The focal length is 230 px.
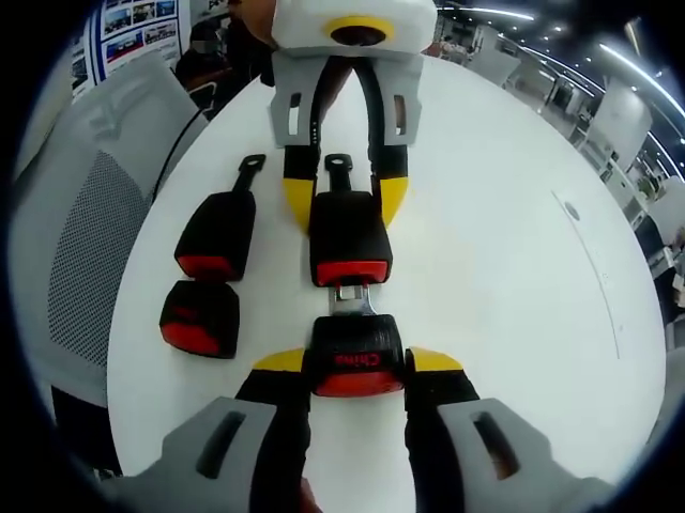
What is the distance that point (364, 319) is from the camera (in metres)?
0.126

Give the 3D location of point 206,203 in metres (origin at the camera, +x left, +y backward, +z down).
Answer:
(0.115, -0.154, -0.042)

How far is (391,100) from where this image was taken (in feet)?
0.382

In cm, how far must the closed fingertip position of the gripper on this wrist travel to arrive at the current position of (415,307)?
6.0

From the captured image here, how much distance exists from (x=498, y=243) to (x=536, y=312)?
0.278 feet

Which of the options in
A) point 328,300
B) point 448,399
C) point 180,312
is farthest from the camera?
point 328,300

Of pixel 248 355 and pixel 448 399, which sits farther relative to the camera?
pixel 248 355

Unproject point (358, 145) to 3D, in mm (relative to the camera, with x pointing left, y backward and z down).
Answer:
(-11, -252, -132)

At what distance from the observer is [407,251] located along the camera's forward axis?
7.23 inches

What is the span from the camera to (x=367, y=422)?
111mm

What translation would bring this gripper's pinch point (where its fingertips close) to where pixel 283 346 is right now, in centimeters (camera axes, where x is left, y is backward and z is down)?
(4.6, -0.8, -0.3)

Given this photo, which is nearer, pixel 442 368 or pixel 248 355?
pixel 442 368

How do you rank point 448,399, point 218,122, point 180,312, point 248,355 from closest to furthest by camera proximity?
point 448,399 → point 180,312 → point 248,355 → point 218,122

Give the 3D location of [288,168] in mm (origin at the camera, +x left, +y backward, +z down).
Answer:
(39, -137, -57)

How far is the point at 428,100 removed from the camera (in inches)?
13.67

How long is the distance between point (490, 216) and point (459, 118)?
0.237 meters

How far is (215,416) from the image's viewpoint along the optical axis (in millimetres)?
48

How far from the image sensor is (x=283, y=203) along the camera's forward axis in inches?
7.92

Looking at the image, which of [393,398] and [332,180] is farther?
[332,180]

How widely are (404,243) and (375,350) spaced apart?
103mm

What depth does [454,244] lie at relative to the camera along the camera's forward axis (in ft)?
0.634

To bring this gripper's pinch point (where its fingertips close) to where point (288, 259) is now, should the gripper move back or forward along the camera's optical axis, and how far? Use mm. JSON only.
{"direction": "forward", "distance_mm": 44}

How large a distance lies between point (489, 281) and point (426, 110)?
31.3cm

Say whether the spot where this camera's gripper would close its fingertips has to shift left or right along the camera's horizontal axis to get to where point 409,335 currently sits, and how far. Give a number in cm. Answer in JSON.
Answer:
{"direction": "right", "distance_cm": 3.8}

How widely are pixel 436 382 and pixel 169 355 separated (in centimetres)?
17.3

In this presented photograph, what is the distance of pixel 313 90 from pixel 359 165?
128 millimetres

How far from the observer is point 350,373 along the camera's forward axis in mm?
105
